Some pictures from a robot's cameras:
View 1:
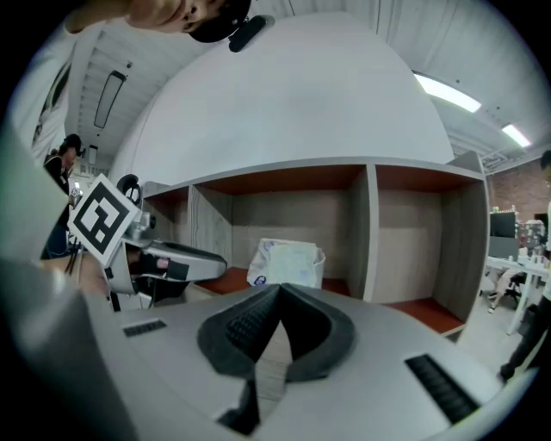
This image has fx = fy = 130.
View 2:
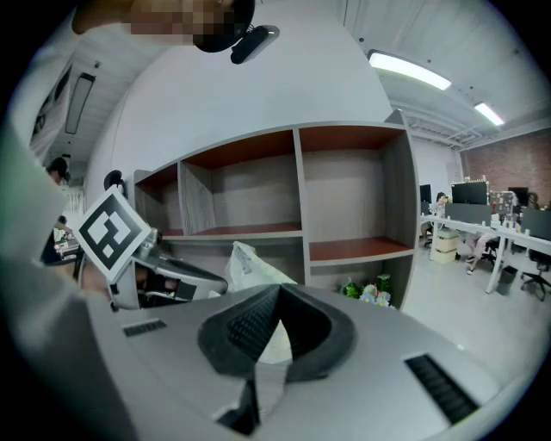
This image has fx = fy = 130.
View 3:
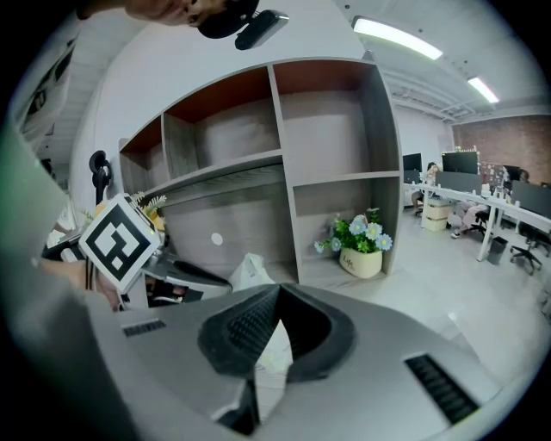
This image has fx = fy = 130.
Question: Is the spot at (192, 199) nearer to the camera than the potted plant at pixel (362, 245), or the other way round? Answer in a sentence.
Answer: Of the potted plant at pixel (362, 245) and the spot at (192, 199), the shallower in depth is the potted plant at pixel (362, 245).

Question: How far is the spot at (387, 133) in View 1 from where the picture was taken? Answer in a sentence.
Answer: The distance from the camera to the spot at (387, 133) in View 1 is 22.4 cm.

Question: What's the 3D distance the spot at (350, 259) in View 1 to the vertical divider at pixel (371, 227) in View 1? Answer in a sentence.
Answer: The 3D distance between the spot at (350, 259) in View 1 and the vertical divider at pixel (371, 227) in View 1 comes to 11.5 cm.

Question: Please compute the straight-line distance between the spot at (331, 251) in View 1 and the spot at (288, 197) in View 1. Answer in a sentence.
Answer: The Euclidean distance from the spot at (331, 251) in View 1 to the spot at (288, 197) in View 1 measures 15.3 cm.

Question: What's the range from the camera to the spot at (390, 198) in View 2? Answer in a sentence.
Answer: The camera's distance to the spot at (390, 198) in View 2 comes out to 29.0 cm.

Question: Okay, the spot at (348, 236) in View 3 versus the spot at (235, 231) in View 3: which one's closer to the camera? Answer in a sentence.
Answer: Between the spot at (348, 236) in View 3 and the spot at (235, 231) in View 3, the one that comes first in depth is the spot at (348, 236) in View 3.

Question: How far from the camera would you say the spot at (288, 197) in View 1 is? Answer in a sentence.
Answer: The image puts the spot at (288, 197) in View 1 at a depth of 29.8 cm.

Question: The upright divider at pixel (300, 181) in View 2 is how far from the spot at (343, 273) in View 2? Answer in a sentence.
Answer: The distance from the spot at (343, 273) in View 2 to the upright divider at pixel (300, 181) in View 2 is 32.0 cm.

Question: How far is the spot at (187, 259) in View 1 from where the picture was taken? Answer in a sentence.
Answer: Along the camera's viewing axis, the spot at (187, 259) in View 1 is 12.4 cm out.

